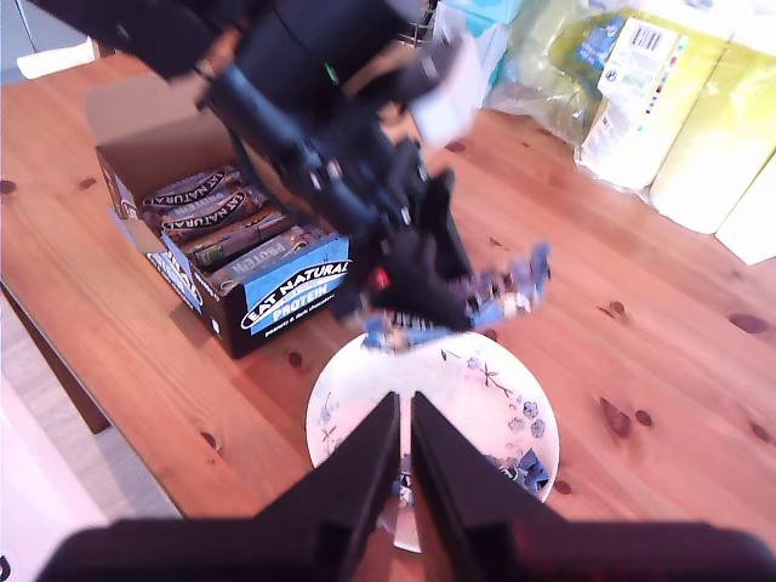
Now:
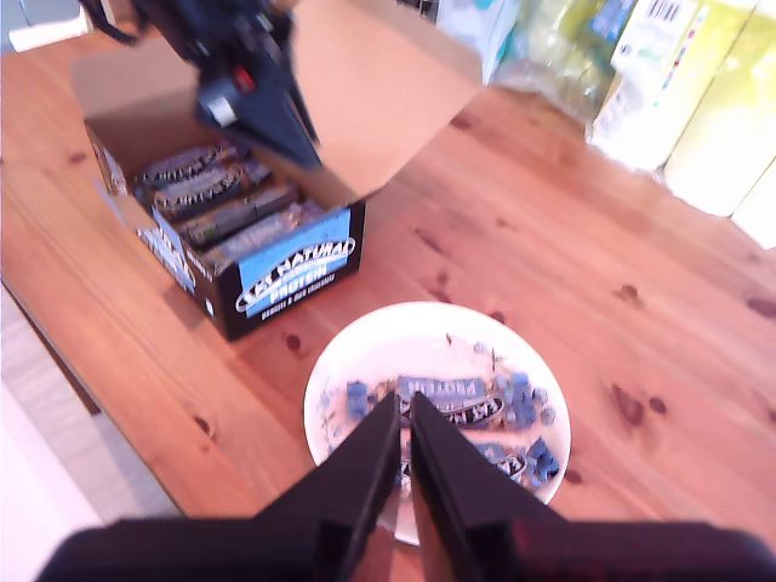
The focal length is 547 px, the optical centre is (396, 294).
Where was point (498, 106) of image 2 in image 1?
[491, 128]
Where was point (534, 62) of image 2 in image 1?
[524, 86]
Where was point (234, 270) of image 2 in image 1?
[240, 291]
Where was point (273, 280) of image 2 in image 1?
[276, 300]
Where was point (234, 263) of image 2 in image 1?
[240, 284]
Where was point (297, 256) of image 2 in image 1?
[299, 276]
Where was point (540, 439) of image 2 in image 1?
[530, 451]
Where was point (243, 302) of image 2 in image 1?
[247, 321]
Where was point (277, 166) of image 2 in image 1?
[279, 190]
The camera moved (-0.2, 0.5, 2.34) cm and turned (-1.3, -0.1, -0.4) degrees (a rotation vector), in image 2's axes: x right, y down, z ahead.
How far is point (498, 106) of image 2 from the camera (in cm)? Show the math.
In image 1: (491, 128)
Lens distortion: small
Without the rotation = (491, 128) rotated by (1.3, 0.1, 0.4) degrees = (494, 115)
Parallax in y = 115 − 106 = 9 px, too small to triangulate
Depth ≈ 75.3 cm
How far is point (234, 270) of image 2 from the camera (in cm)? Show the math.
In image 1: (240, 291)
Lens distortion: small
Without the rotation = (240, 291) rotated by (1.3, 0.1, 0.4) degrees = (241, 278)
Parallax in y = 278 − 270 = 8 px, too small to triangulate
Depth ≈ 39.8 cm
